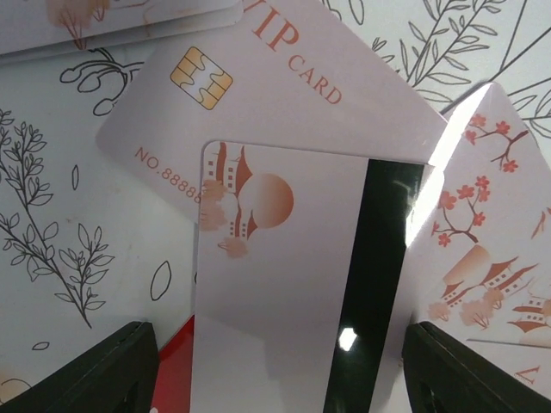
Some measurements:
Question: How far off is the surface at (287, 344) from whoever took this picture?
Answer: 9.8 cm.

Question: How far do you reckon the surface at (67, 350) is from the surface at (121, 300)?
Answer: 2.1 cm.

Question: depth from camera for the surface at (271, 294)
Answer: 9.4 cm.

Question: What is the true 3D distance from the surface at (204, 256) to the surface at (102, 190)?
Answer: 2.8 cm.

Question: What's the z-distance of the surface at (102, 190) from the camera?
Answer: 8.6 cm.

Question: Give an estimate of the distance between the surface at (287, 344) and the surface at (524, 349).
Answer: 6.7 cm.

